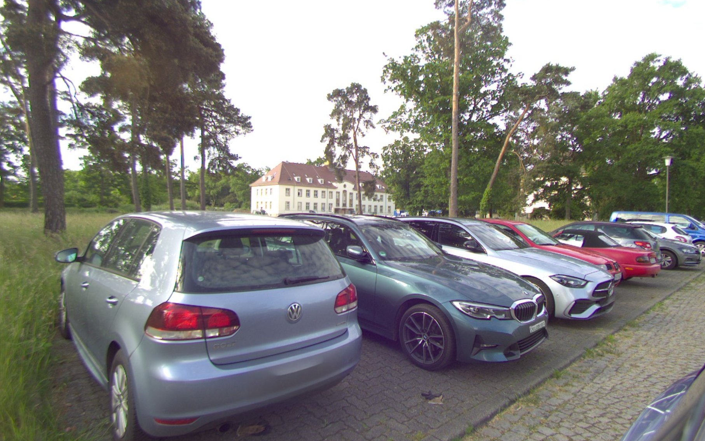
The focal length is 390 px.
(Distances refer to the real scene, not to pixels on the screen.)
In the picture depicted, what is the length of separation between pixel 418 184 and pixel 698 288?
71.2m

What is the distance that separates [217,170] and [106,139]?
40532 millimetres

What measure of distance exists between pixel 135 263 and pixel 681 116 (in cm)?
7688

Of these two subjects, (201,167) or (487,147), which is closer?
(201,167)

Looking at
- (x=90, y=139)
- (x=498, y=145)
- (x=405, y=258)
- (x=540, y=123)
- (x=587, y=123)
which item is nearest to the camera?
(x=405, y=258)

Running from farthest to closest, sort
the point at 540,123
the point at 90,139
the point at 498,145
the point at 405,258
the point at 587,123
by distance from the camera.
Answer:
the point at 587,123 → the point at 498,145 → the point at 540,123 → the point at 90,139 → the point at 405,258

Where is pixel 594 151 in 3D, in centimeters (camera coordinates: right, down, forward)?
(3601, -992, 5754)

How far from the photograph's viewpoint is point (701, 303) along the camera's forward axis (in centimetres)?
721

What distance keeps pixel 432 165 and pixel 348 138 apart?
54.9 ft

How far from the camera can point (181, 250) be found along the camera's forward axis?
94.5 inches

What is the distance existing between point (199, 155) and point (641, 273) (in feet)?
140

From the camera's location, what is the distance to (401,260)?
4327 mm

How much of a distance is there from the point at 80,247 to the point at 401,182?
76.1 m

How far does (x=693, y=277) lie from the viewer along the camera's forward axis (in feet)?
34.3

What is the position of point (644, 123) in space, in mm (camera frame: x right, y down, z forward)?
(44703, -14293, 59239)

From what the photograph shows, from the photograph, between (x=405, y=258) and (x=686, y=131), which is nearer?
(x=405, y=258)

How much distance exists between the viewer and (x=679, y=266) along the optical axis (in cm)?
1299

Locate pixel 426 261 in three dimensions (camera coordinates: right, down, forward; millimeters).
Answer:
(857, 449, 4459)

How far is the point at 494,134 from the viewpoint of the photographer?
181 ft

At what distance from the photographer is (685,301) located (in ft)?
24.6

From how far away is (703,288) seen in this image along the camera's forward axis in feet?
29.3

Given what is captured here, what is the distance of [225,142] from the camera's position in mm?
49019

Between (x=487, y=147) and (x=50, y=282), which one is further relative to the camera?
(x=487, y=147)
